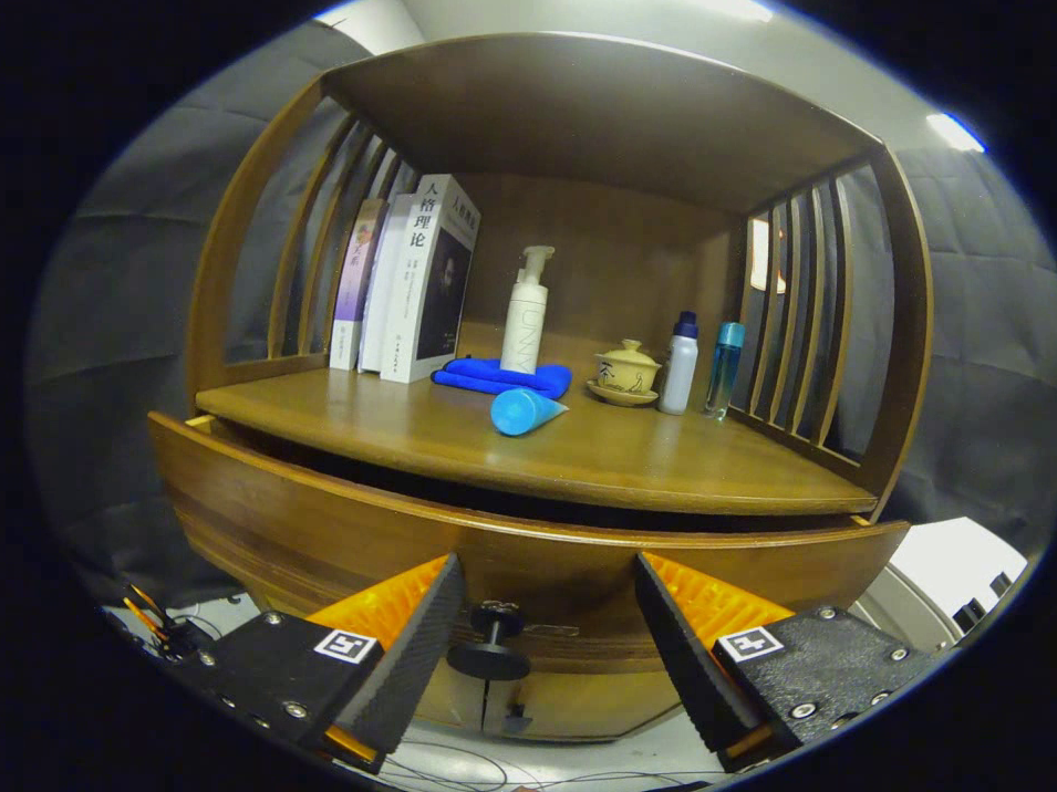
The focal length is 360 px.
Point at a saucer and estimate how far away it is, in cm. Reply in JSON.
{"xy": [618, 397], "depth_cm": 41.0}
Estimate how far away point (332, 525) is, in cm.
13.0
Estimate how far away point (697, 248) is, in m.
0.477
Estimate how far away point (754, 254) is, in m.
0.445
